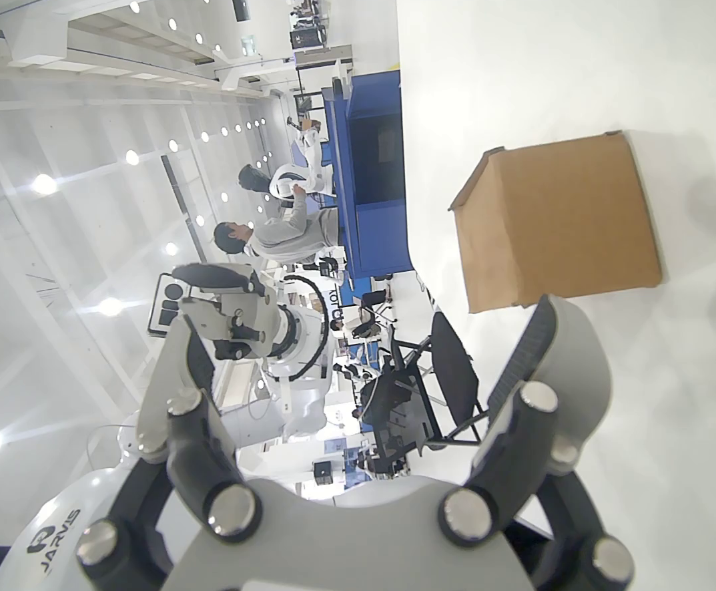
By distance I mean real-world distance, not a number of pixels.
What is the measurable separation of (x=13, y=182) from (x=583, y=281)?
195.78 inches

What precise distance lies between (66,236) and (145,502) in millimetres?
5015

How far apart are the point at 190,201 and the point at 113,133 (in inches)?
64.17

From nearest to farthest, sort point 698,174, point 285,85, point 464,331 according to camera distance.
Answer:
1. point 698,174
2. point 464,331
3. point 285,85

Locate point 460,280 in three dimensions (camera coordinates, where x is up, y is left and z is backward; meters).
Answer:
(0.022, -0.148, -0.450)

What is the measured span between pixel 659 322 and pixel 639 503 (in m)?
0.12

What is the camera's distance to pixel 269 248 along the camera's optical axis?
1861mm

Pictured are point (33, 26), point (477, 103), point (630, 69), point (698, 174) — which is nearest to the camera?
point (698, 174)

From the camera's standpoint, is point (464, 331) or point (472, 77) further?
point (464, 331)

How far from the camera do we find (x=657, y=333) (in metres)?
0.18

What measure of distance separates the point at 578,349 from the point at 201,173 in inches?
288.79

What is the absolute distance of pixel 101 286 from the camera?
12.902 feet

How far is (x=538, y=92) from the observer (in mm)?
239

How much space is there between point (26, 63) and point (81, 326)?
3062 mm

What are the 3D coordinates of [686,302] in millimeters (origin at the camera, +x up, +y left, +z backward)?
(-3, -165, -157)

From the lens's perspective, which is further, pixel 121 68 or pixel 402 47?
pixel 121 68

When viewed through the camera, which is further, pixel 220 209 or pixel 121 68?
pixel 220 209

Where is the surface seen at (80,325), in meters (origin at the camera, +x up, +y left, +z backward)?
(-0.359, 3.348, -3.588)

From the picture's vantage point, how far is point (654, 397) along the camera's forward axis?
18.2 cm

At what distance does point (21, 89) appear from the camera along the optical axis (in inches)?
124.79

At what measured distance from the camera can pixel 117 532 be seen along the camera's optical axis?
62 millimetres

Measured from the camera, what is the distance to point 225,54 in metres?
5.93

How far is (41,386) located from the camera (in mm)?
3106
